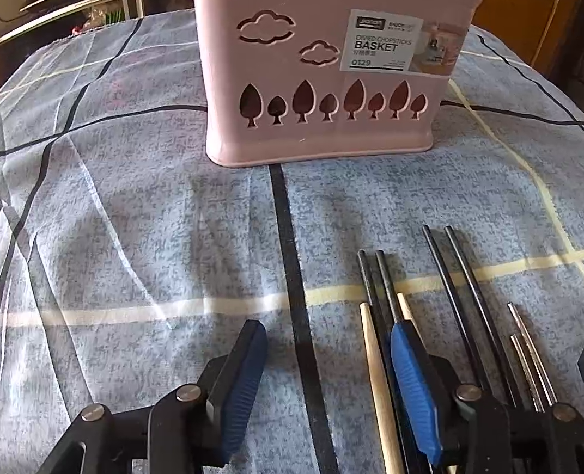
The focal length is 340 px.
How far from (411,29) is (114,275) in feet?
0.603

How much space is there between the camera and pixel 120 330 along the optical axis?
0.403 feet

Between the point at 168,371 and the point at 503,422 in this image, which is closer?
the point at 503,422

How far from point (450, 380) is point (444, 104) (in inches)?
9.04

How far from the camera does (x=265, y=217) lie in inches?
6.26

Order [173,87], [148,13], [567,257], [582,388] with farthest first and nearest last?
1. [148,13]
2. [173,87]
3. [567,257]
4. [582,388]

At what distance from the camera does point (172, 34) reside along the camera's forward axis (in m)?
0.323

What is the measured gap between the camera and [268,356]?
0.396 ft

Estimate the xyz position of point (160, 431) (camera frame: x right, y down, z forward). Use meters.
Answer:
(-0.032, 0.044, 0.064)

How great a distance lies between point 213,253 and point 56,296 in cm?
8.3

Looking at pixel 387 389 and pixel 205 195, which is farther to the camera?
pixel 205 195

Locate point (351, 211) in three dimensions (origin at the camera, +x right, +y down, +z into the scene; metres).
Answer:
(0.029, -0.013, 0.163)

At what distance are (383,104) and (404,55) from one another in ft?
0.109

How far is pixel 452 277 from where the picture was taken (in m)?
0.142

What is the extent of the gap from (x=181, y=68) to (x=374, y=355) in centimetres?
27.0

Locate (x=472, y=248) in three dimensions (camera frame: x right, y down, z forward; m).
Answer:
(0.091, 0.006, 0.152)

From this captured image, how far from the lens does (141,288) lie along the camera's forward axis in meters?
0.135

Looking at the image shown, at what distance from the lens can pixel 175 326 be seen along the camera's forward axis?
0.125 metres

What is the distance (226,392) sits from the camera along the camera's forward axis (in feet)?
0.261

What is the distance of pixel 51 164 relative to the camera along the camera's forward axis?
18.5cm

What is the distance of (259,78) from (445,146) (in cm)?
12.9

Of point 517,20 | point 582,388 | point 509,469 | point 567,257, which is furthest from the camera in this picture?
point 517,20

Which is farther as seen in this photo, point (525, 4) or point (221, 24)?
point (525, 4)
